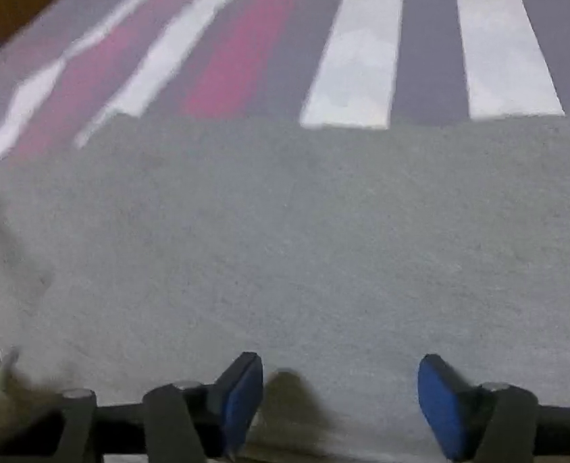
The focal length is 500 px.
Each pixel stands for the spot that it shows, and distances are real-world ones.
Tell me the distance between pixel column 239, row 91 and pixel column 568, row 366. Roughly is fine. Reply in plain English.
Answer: Pixel column 239, row 91 and pixel column 568, row 366 sit about 292mm from each other.
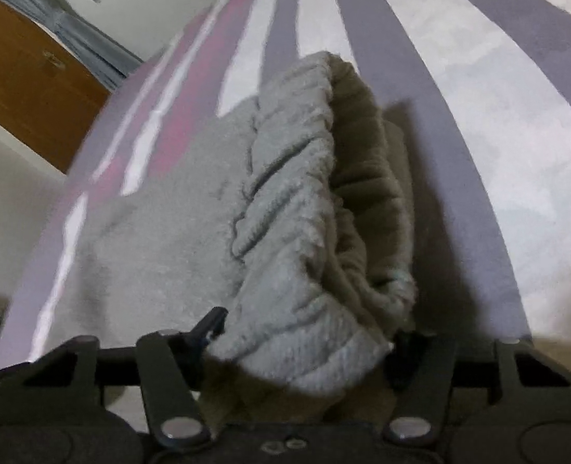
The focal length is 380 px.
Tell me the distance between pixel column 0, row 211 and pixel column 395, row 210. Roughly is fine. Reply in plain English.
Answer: Pixel column 0, row 211 and pixel column 395, row 210 sit about 2690mm from each other.
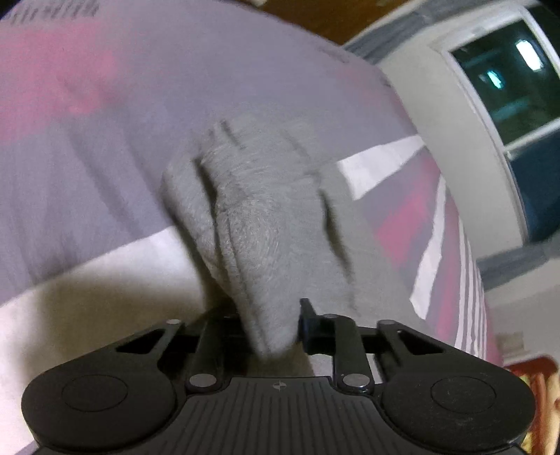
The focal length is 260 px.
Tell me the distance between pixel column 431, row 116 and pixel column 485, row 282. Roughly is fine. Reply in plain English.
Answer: Pixel column 431, row 116 and pixel column 485, row 282 sit about 1324mm from each other.
